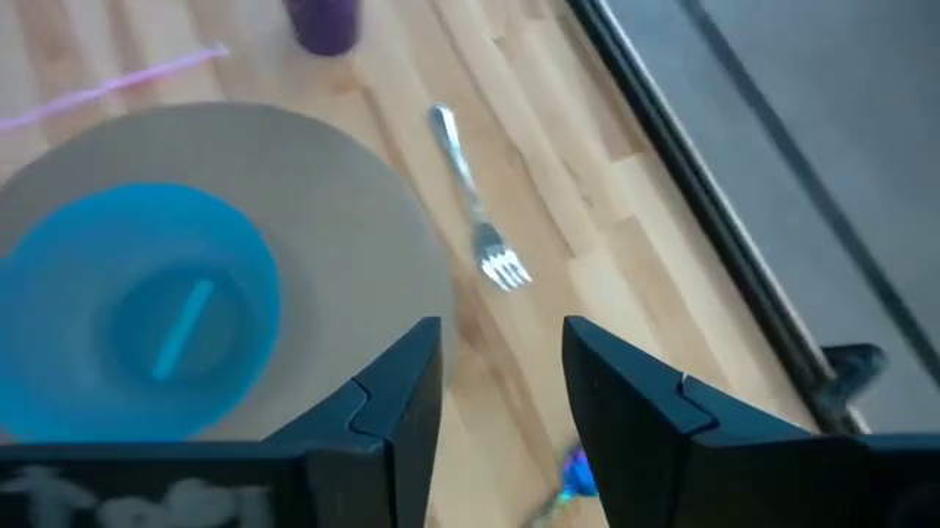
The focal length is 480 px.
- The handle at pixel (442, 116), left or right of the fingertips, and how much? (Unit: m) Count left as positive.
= +0.033
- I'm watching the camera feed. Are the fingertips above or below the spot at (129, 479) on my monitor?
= above
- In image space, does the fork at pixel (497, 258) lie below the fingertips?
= no
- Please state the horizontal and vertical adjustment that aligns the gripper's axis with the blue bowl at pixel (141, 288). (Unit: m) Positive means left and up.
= +0.253, -0.089
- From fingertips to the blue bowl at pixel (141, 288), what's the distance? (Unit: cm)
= 35.2
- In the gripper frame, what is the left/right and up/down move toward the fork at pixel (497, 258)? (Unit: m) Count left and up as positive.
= -0.015, -0.085
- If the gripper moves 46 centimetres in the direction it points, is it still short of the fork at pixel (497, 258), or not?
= no
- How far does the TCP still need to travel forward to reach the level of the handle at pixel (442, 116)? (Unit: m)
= 0.360
